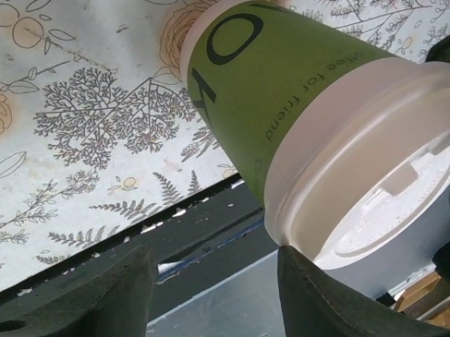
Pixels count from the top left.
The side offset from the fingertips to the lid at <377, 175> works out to 47 mm to the right.
